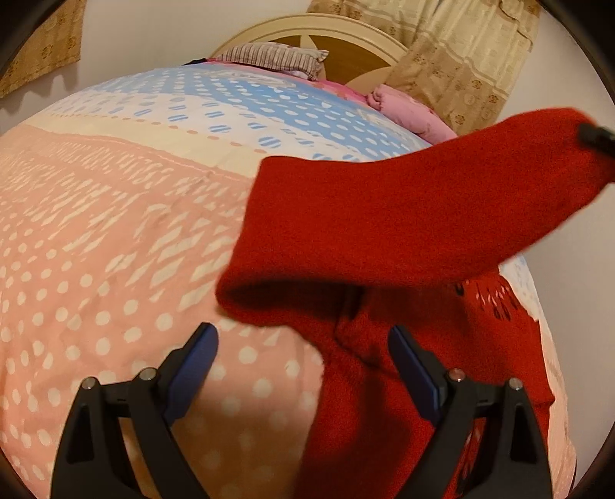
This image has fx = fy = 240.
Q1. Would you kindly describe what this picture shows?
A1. A gripper's two dark fingers are in front of a red garment, part of which is raised, on a bed with a patterned cover, with pillows, a headboard and curtains behind it.

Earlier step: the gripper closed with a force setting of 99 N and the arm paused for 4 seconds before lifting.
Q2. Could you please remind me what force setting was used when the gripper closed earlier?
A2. The gripper closed with a force setting of 99 N.

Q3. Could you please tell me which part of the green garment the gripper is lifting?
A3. The garment is red, not green.

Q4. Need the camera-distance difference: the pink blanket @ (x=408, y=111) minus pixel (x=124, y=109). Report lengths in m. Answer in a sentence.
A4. The depth offset of the pink blanket @ (x=408, y=111) relative to pixel (x=124, y=109) is 0.602 m.

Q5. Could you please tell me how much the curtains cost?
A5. Sorry, the photo can't show that.

